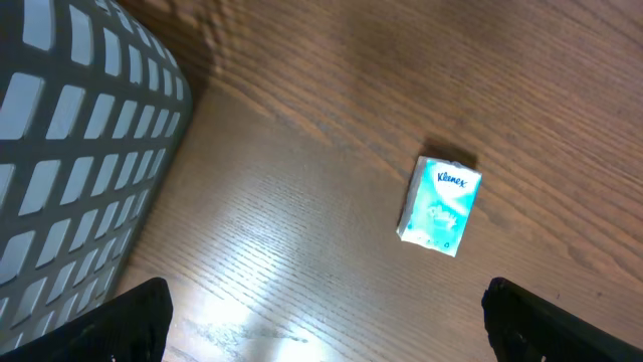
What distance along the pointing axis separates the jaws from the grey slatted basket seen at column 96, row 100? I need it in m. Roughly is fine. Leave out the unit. 0.08
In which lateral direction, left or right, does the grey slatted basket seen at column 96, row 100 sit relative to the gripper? left
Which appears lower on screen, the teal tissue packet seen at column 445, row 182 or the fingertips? the fingertips
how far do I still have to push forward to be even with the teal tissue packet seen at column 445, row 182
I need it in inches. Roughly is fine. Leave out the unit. 7
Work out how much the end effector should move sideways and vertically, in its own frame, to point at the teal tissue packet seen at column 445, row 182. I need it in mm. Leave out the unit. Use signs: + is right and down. (+102, +49)
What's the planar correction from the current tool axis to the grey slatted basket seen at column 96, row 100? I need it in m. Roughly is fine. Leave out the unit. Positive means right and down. (-0.11, -0.04)
